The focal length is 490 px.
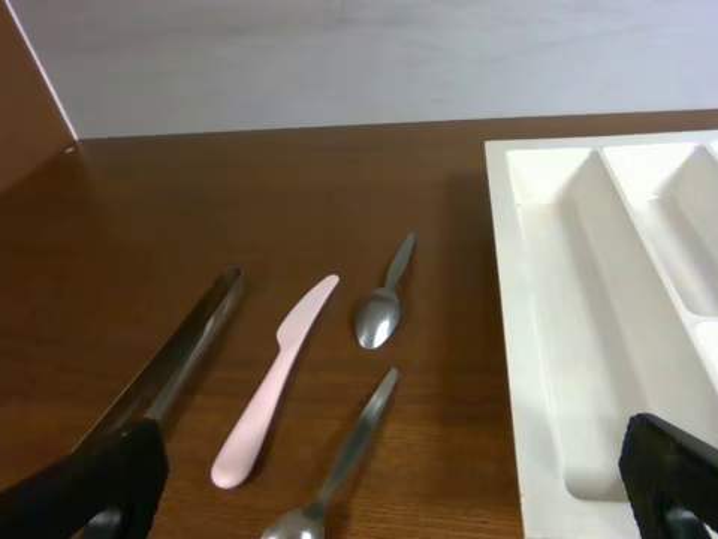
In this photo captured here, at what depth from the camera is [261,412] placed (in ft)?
0.948

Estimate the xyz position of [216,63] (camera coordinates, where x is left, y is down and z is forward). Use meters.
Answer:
(0.171, -0.247, 0.596)

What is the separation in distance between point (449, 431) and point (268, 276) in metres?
0.199

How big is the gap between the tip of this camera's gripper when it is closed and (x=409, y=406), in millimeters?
191

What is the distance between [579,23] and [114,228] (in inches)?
20.57

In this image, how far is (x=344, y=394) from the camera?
29.3cm

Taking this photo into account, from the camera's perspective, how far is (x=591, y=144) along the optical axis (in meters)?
0.393

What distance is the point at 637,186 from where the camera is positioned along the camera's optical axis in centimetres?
39.8

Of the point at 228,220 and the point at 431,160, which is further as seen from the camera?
the point at 431,160

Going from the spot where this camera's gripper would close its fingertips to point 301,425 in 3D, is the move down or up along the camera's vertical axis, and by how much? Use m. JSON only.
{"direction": "down", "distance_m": 0.056}

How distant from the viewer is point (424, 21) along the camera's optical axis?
52.6 centimetres

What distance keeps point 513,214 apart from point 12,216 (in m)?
0.520

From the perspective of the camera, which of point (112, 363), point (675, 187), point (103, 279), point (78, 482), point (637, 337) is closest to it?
point (78, 482)

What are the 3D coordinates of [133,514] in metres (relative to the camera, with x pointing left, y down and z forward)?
(0.039, 0.043, 0.088)

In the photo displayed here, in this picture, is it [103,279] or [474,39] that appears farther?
[474,39]

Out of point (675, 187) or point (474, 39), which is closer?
point (675, 187)

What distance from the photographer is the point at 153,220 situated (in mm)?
491

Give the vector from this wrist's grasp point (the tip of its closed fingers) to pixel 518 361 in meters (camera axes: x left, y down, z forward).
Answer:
(-0.070, 0.010, 0.133)

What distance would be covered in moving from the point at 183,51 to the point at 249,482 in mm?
523

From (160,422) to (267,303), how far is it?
0.361ft

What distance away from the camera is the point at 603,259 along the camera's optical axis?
0.338 metres

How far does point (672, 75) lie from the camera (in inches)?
20.13

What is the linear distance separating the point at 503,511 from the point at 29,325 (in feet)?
1.209

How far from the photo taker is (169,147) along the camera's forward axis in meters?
0.636

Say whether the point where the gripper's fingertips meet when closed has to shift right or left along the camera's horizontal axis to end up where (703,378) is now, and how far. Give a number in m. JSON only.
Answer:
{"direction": "right", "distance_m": 0.152}

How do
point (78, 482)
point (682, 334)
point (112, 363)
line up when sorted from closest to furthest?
point (78, 482), point (682, 334), point (112, 363)

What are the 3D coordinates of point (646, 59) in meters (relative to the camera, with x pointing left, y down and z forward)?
(-0.315, -0.230, 0.506)
